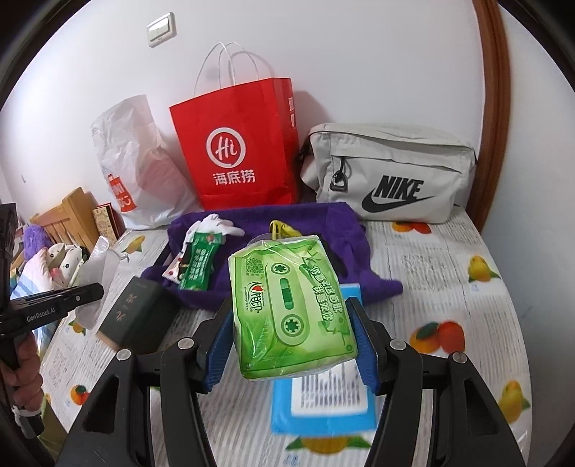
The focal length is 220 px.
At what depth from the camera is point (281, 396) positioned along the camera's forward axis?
0.513 ft

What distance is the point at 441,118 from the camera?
0.36 metres

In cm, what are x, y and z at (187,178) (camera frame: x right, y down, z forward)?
(-25.9, -16.5, 49.0)

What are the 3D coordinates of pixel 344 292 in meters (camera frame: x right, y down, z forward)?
(0.056, 0.051, 0.228)

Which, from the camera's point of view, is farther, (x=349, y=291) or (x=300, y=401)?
(x=349, y=291)

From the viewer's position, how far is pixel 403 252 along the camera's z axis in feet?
1.12

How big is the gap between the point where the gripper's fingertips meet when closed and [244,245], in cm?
28.0

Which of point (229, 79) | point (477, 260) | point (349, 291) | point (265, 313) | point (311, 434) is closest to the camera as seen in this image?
point (265, 313)

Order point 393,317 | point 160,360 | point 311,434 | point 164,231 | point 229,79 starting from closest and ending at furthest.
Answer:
point 160,360 < point 311,434 < point 393,317 < point 229,79 < point 164,231

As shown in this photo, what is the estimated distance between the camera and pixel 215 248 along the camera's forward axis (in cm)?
35.9

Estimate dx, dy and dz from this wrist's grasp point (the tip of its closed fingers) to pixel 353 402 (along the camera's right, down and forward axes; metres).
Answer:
(0.049, 0.094, 0.015)

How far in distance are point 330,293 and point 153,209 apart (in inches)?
19.08

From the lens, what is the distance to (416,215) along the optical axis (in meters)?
0.37

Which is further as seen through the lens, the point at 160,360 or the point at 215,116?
the point at 215,116

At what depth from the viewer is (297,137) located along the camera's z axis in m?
0.43

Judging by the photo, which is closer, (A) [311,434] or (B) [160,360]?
(B) [160,360]

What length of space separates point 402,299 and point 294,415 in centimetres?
20.9

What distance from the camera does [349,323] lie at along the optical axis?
3.74 inches

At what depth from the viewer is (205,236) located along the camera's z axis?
0.37m

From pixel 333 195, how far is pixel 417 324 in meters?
0.27

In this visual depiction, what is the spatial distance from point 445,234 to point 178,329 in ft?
1.63

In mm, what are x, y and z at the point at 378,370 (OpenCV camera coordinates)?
(31, 45, 66)

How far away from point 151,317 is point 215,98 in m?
0.37

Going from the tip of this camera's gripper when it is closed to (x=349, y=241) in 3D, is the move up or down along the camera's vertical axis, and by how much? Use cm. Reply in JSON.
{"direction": "up", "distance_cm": 4.0}

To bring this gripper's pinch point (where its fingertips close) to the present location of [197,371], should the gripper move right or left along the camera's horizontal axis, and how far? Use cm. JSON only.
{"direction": "left", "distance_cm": 3.5}

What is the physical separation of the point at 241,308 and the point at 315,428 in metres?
0.13

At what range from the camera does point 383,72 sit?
0.33 m
